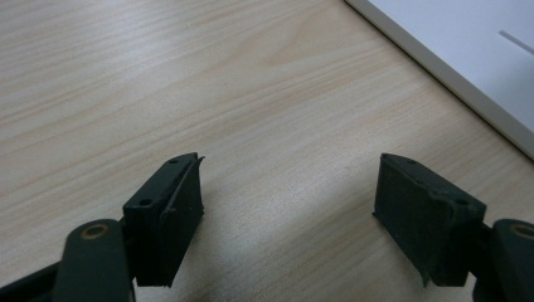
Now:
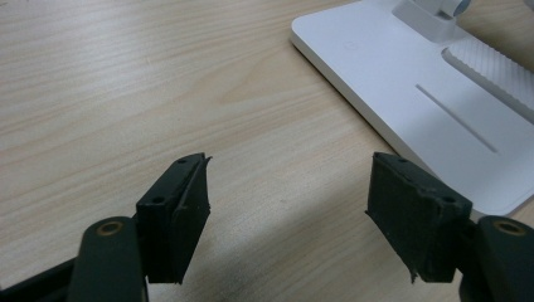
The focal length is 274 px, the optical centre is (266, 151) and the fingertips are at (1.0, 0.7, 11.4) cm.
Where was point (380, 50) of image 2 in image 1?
out of view
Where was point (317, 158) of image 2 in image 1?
[382, 120]
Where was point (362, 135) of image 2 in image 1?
[431, 94]
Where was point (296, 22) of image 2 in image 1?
out of view
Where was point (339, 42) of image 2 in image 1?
out of view
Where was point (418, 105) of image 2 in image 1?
[505, 54]
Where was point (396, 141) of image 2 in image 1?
[475, 98]
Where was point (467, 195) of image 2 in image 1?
out of view
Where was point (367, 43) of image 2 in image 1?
out of view
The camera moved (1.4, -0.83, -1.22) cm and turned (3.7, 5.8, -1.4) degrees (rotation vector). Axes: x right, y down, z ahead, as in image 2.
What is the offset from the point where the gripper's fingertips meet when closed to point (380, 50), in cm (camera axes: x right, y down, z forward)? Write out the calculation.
Match in image 1: out of view, so can't triangulate
Estimated depth ~ 18.0 cm
Right of the camera = (x - centre x) * depth / focal length = (380 - 266) * 18.0 / 274 = 7.5 cm
Down from the camera = (y - centre y) * depth / focal length = (50 - 151) * 18.0 / 274 = -6.6 cm
Offset = (right, down, depth) - fingertips = (7.5, -6.6, 18.0) - (1.0, 0.7, 11.4) = (6.5, -7.3, 6.6) cm
Between the fingers? no
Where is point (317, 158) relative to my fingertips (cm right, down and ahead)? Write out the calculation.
Match in image 1: (382, 120)
Lens distortion: small
Without the rotation = (382, 120) rotated by (-3.7, -5.8, 1.4) degrees = (351, 141)
Parallax in x = 351 - 317 = 34 px
Pixels from centre = 351 - 266 = 85 px
Depth = (focal length * move right - pixels from centre * move ahead) / parallax = (274 * 1.4 - 85 * (-1.22)) / 34 = (383.6 - (-103.7)) / 34 = 487.3 / 34 = 14.3 cm
Right of the camera = (x - centre x) * depth / focal length = (317 - 266) * 14.3 / 274 = 2.7 cm
Down from the camera = (y - centre y) * depth / focal length = (158 - 151) * 14.3 / 274 = 0.4 cm
Offset = (right, down, depth) - fingertips = (2.7, 0.4, 14.3) - (1.0, 0.7, 11.4) = (1.7, -0.3, 2.9) cm
Between the fingers? no
